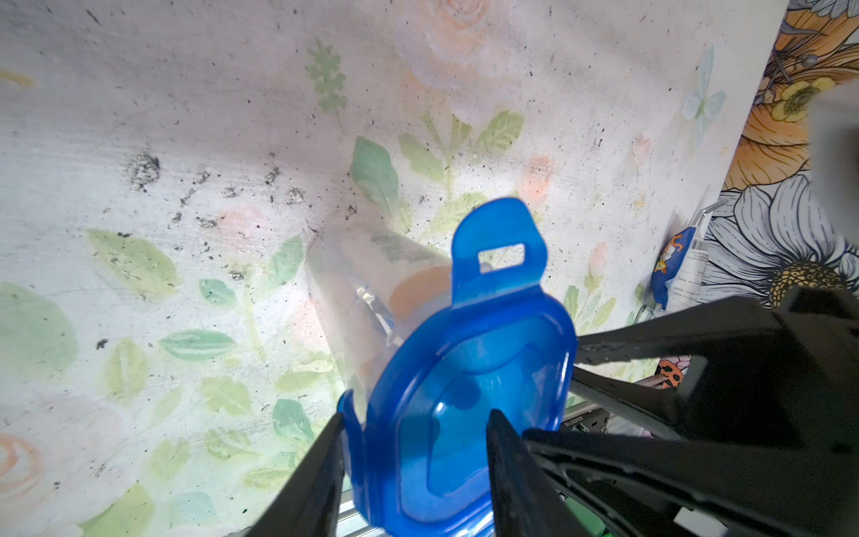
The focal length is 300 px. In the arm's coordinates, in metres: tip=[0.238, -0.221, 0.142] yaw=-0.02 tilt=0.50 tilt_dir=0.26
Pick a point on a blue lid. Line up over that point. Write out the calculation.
Blue lid: pixel (490, 355)
Spot straight below the gripper: (420, 430)
Offset right in the picture ≈ 0.025 m
Offset up in the picture ≈ 0.018 m
Picture right, in the arm's axes = (cos(yaw), sin(yaw)) = (cos(-0.02), sin(-0.02)) = (1.000, -0.020)
Picture up, in the arm's axes = (-sin(yaw), cos(yaw)) = (0.020, 1.000)
Move = offset right * picture right + offset up * picture up = 0.025 * (1.000, -0.020) + 0.018 * (0.020, 1.000) = (0.025, 0.017) m
Target = tip + move = (0.238, -0.221) + (0.025, 0.017) = (0.263, -0.204) m
Distance to move = sqrt(0.025^2 + 0.017^2) = 0.030 m
Lined up to begin with (within 0.02 m)? 0.030 >= 0.02, so no
